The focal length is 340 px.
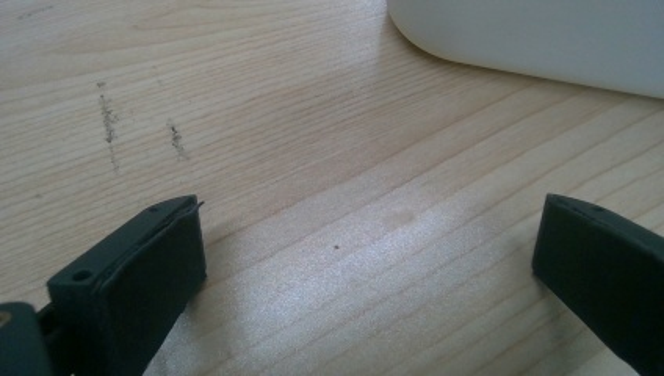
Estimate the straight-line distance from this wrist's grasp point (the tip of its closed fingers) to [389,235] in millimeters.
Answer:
16

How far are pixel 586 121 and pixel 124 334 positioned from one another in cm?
14.8

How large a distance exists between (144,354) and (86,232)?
0.055m

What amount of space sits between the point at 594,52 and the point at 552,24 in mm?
20

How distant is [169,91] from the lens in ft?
0.413

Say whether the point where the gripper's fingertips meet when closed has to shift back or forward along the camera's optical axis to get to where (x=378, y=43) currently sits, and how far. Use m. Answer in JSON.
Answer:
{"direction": "forward", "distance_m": 0.023}

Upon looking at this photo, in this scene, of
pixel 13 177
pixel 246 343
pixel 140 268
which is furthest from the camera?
pixel 13 177

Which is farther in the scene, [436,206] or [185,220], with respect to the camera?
[436,206]

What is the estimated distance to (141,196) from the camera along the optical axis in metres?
0.107

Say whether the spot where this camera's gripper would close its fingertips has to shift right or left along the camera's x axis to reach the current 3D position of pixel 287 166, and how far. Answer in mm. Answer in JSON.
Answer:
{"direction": "left", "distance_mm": 24}

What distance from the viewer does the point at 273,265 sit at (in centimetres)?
9.7

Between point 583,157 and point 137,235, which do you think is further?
point 583,157

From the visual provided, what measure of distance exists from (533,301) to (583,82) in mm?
88

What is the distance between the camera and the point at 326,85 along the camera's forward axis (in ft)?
0.415

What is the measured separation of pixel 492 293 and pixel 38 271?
0.129m

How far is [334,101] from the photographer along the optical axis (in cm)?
12.3

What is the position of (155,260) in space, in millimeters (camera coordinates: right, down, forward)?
(-35, 15, 68)

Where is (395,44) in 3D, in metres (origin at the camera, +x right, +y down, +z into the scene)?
(0.025, -0.057, 0.136)

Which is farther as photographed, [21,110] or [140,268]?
[21,110]

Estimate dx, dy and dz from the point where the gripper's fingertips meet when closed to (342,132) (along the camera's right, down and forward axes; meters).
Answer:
(-0.006, -0.027, 0.004)

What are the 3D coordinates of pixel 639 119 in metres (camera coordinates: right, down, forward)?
(0.108, -0.024, 0.119)

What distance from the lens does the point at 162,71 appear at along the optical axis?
0.130 meters

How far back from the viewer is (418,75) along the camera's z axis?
0.422ft

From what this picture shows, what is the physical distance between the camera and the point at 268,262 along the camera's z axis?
0.098m

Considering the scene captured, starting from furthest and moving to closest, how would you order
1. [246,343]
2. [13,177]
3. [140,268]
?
[13,177] > [246,343] > [140,268]

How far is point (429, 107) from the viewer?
0.400 feet

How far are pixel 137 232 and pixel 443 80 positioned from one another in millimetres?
112
